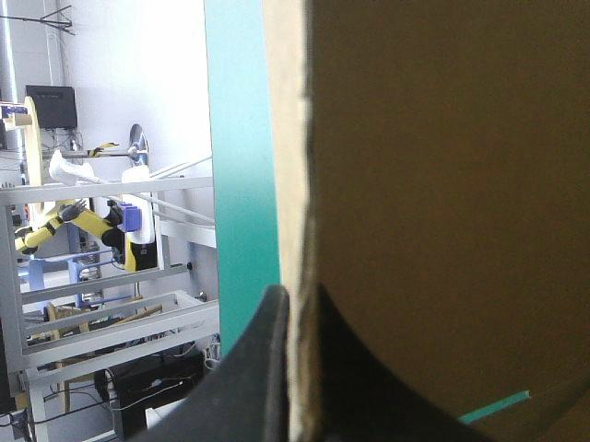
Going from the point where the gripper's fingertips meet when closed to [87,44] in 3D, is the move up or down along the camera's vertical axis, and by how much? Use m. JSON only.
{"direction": "up", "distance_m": 1.398}

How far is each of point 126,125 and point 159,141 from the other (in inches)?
25.61

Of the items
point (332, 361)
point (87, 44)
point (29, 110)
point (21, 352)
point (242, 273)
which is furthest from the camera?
point (87, 44)

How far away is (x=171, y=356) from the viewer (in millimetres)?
2257

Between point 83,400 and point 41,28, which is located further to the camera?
point 41,28

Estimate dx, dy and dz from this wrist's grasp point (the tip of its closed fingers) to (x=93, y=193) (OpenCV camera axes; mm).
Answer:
(-759, -49, 1641)

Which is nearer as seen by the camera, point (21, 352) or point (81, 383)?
point (21, 352)

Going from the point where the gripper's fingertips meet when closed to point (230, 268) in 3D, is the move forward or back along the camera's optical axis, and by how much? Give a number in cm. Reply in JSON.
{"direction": "forward", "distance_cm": 45.0}

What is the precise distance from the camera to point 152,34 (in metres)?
2.929

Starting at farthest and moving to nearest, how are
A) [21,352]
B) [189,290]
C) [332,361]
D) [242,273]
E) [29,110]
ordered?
1. [29,110]
2. [189,290]
3. [21,352]
4. [242,273]
5. [332,361]

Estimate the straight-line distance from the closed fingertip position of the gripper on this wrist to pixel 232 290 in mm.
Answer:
465

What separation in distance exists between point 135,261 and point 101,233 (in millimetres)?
418

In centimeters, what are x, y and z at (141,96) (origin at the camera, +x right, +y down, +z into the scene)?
(-103.7, -71.0, 318.0)

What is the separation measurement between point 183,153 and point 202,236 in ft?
2.158

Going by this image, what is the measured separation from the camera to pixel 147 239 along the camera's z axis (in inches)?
102.21

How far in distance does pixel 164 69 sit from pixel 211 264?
1.276m

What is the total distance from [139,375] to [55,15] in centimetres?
378.2

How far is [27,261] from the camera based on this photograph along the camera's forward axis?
3.347m

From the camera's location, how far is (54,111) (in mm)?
4282

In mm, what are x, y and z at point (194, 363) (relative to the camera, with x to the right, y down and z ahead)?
(-482, 831, 2303)

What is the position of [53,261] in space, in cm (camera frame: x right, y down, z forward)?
(-173.5, 46.1, 336.9)

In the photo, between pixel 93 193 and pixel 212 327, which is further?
pixel 212 327

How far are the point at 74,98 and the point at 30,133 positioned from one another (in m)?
1.417

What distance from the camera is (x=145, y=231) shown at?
8.556 ft

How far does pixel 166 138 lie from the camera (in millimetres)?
2901

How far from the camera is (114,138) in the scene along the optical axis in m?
3.723

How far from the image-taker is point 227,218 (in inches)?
22.24
